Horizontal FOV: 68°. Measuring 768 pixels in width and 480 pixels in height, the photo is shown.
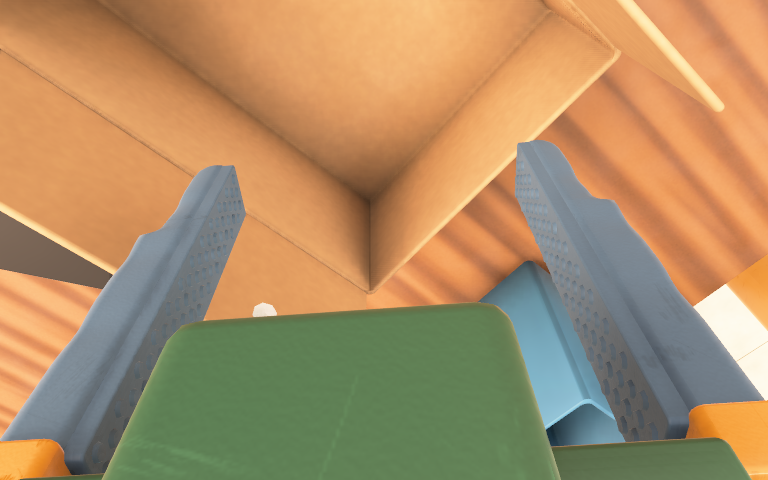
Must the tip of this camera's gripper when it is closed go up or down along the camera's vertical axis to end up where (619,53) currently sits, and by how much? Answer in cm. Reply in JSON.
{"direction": "up", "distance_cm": 5.7}

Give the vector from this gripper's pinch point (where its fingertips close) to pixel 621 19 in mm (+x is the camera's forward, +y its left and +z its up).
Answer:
(-6, -70, 45)

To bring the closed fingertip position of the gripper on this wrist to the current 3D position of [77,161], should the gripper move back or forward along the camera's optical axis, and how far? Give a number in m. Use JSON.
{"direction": "forward", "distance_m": 0.040}

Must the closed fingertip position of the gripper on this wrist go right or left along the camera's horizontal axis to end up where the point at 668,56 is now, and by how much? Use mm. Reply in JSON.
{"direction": "right", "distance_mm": 78}

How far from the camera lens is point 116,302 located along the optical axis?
109 mm

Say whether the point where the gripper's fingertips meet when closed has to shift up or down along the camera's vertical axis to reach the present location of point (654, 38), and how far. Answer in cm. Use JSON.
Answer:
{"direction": "up", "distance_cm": 3.5}

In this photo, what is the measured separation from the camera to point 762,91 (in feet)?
1.111

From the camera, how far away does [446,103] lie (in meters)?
0.336

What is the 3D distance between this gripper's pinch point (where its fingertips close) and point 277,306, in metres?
0.087

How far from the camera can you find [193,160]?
25.9cm

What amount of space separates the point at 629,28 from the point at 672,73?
0.019 metres

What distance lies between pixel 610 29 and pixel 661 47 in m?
0.050

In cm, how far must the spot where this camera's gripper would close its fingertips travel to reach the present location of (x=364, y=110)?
18.0

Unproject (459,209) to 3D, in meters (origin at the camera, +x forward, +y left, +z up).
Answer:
(0.263, -0.035, 0.014)

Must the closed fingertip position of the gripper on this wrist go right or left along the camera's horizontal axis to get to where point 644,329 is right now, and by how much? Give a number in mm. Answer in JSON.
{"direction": "right", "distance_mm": 44}

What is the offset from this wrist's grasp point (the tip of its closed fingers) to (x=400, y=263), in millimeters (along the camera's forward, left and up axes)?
(111, -10, -29)

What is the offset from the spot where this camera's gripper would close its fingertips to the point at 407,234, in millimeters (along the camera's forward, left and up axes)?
(123, -14, -15)

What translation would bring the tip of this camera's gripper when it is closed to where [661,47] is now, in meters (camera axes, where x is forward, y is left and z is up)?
(-0.017, -0.076, 0.033)

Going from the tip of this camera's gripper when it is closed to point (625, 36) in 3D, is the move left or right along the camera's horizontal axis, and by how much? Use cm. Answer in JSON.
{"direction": "right", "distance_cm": 7.9}
